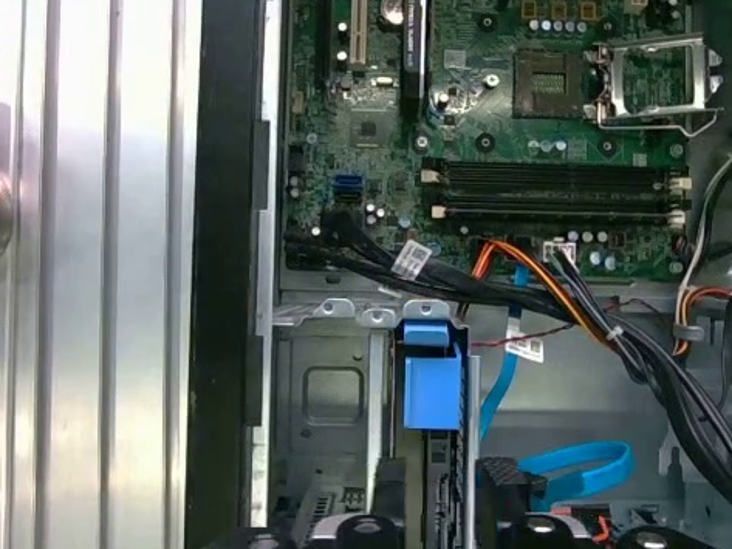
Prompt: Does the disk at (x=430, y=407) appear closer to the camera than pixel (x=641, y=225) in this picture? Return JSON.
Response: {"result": true}

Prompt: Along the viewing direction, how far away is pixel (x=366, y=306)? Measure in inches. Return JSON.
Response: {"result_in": 9.3}

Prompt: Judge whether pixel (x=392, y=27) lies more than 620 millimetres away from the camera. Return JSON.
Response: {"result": false}

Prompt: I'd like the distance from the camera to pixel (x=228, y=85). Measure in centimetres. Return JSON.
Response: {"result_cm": 21.3}

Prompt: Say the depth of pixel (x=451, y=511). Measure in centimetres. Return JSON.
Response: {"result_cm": 23.4}

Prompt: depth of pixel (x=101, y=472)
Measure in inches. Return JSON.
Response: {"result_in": 15.5}

